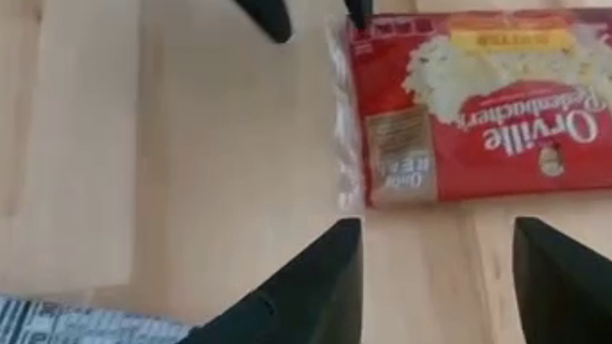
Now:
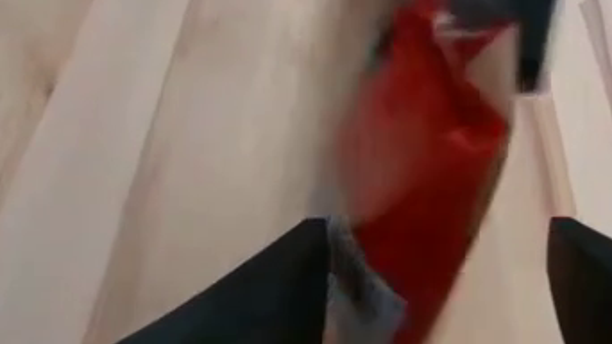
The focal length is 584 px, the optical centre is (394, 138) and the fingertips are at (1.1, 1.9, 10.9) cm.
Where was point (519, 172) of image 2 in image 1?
out of view
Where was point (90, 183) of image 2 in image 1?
[100, 91]
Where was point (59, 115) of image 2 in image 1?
[55, 38]
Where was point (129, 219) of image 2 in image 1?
[144, 115]
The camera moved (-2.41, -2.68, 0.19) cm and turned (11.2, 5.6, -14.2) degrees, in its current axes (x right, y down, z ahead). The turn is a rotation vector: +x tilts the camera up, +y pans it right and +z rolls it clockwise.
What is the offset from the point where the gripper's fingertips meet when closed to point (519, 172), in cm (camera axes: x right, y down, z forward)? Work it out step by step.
In image 1: out of view, so can't triangulate
Depth ≈ 33.2 cm
Right of the camera = (x - centre x) · depth / focal length = (519 - 394) · 33.2 / 584 = 7.1 cm
Down from the camera = (y - centre y) · depth / focal length = (172 - 138) · 33.2 / 584 = 1.9 cm
From the fingertips = (right, down, depth) - fingertips = (7.1, 1.9, 33.2) - (1.1, 1.9, 10.9) = (6.0, 0.0, 22.3) cm
Between the fingers? no
